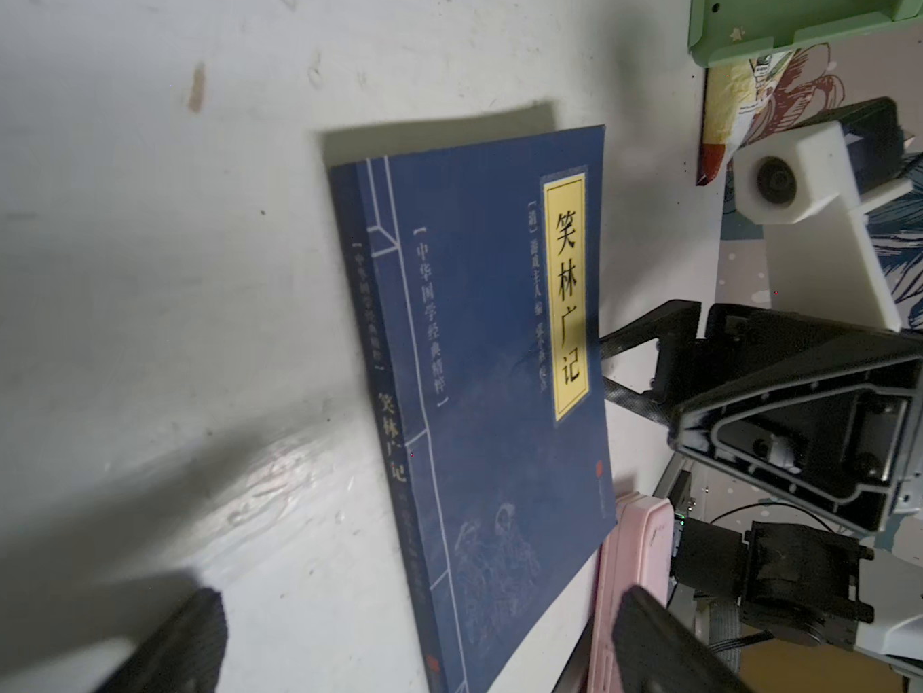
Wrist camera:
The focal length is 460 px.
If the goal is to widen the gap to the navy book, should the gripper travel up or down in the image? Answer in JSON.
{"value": "down"}
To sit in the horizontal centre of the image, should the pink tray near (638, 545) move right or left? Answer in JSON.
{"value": "left"}
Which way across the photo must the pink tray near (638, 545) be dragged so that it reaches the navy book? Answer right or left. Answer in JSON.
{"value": "left"}
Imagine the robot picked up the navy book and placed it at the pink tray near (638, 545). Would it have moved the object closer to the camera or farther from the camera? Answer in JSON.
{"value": "farther"}
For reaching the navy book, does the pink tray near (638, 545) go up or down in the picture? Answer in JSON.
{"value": "up"}
